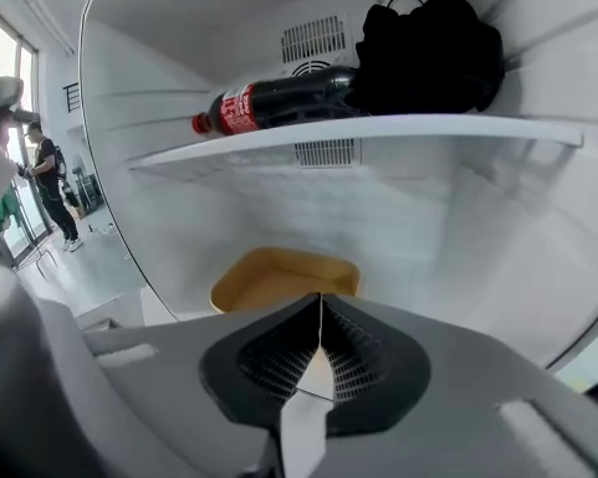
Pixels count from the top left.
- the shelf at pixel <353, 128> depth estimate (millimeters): 60
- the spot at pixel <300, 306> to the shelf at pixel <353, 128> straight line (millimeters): 89
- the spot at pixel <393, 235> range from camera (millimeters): 248
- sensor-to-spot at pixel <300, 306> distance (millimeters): 101
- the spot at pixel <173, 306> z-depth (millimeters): 268
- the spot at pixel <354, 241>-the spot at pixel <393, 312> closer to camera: spot at pixel <393, 312>
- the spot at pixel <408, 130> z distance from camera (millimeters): 52
